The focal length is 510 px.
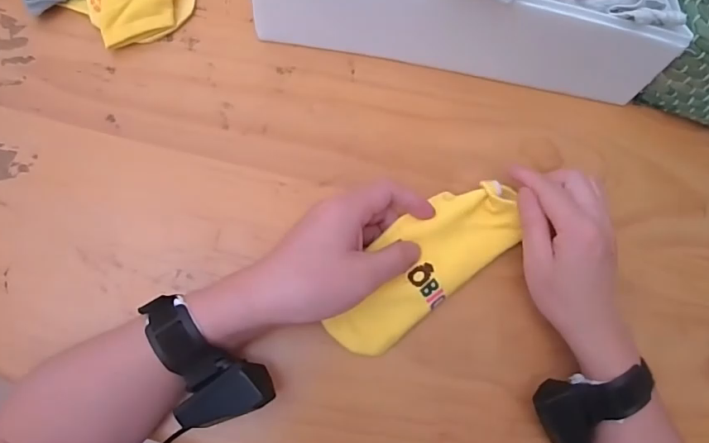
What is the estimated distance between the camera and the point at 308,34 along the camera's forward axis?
1.424 feet

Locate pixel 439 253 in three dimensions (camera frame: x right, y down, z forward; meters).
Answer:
(0.063, 0.024, 0.381)

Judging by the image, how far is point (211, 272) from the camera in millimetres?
389

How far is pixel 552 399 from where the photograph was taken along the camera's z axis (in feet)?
1.120

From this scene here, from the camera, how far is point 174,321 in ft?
1.005

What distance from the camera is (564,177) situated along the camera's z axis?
36.8 cm

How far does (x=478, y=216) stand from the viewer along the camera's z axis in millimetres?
392

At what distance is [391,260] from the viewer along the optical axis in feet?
1.143

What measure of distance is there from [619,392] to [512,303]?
0.113 m

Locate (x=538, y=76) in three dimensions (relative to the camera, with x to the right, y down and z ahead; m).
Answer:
(0.173, -0.136, 0.444)

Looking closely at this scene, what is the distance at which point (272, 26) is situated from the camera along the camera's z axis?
43.0cm

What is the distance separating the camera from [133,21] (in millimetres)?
412

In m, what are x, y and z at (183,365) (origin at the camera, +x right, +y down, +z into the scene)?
(-0.113, 0.096, 0.312)
